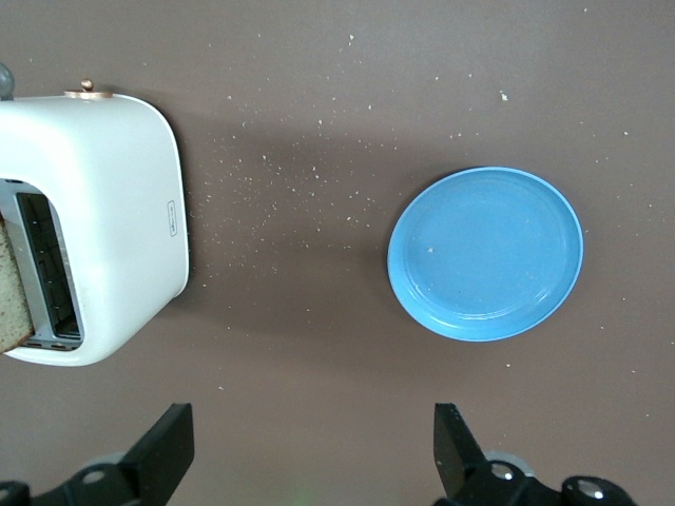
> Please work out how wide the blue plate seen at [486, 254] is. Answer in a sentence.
Side to side, the width of the blue plate seen at [486, 254] is about 19.8 cm.
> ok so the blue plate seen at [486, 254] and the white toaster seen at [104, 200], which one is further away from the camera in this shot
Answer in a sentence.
Between the blue plate seen at [486, 254] and the white toaster seen at [104, 200], the more distant from the lens is the blue plate.
